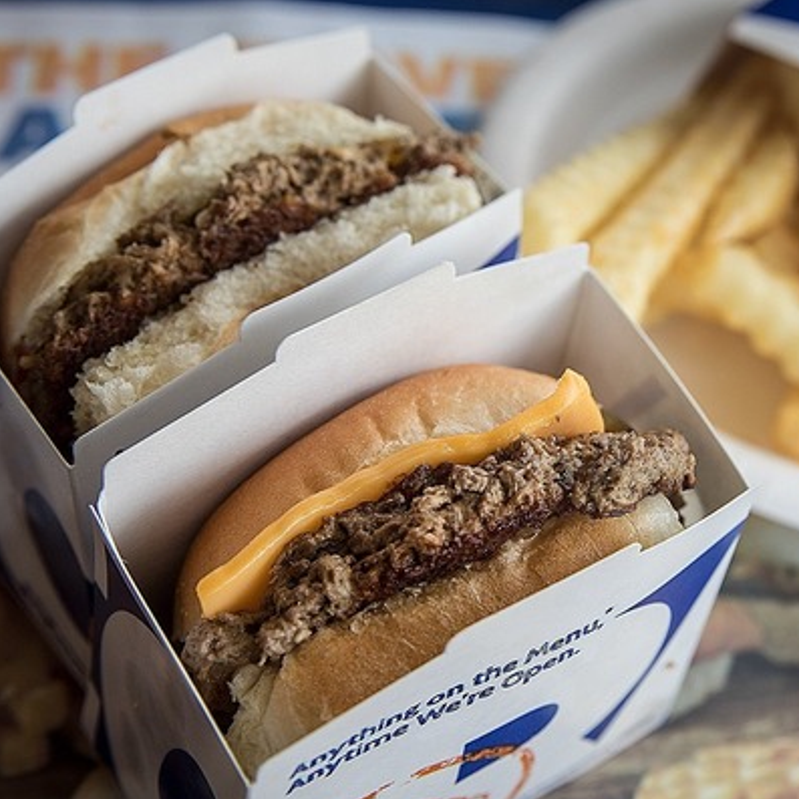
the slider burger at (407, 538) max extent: 6.5 cm.
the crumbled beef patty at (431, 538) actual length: 6.5 cm.
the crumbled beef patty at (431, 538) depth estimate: 25.9 cm.
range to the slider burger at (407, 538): 26.0 cm.
